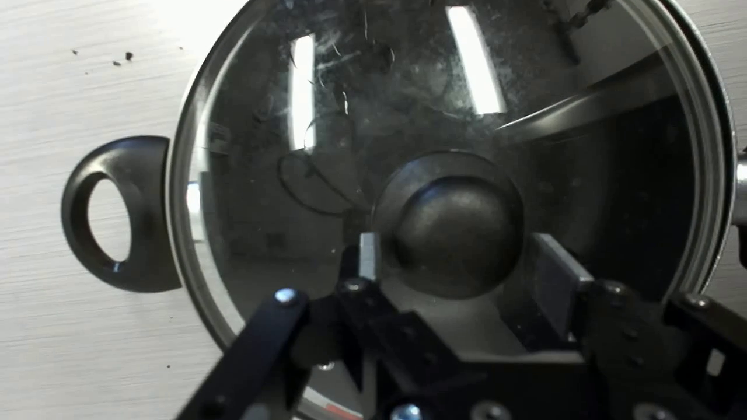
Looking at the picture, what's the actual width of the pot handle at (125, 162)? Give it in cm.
5.0
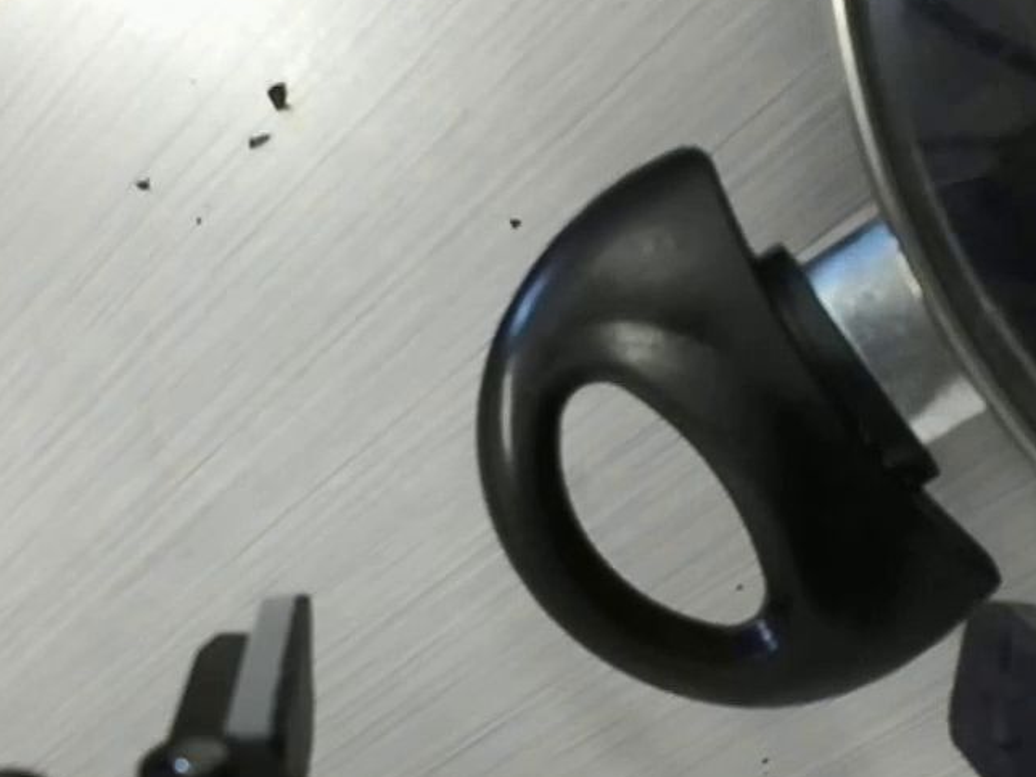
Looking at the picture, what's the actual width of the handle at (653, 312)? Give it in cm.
5.6
